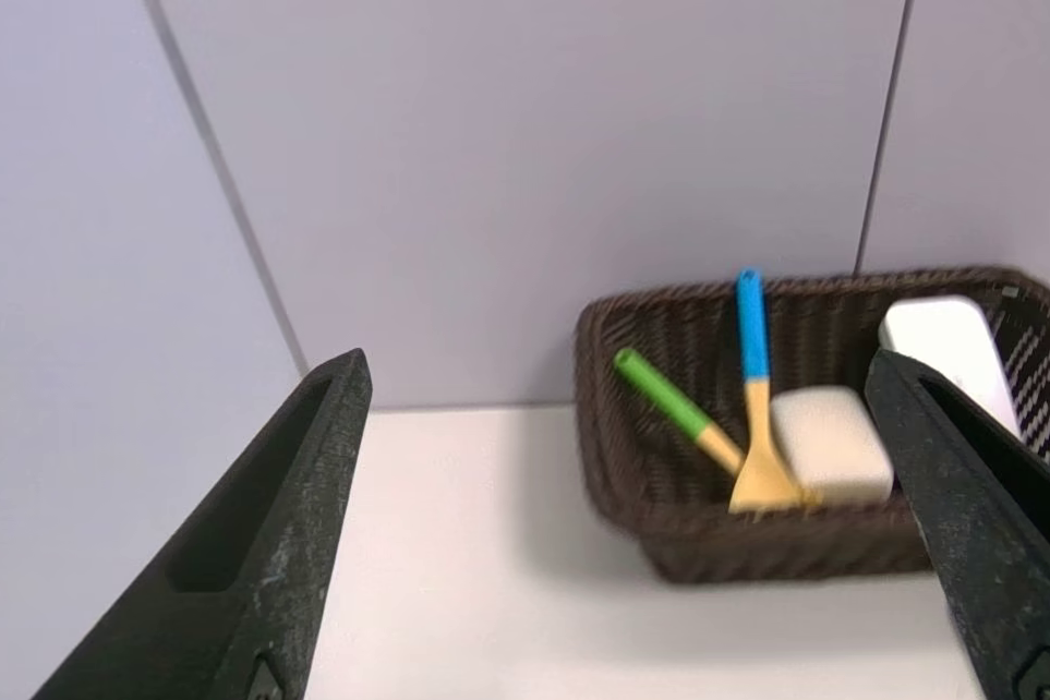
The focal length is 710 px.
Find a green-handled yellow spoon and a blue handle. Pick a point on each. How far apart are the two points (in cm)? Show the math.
Green-handled yellow spoon: at (675, 405), depth: about 44.3 cm
Blue handle: at (747, 285), depth: about 45.0 cm
Difference across the image: about 9.0 cm
Depth difference = 45.0 - 44.3 = 0.7 cm
Total distance = sqrt(difference across the image^2 + depth difference^2) = sqrt(9.0^2 + 0.7^2) = 9.0 cm
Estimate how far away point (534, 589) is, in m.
0.425
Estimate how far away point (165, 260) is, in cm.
40.2
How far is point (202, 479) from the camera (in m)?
0.431
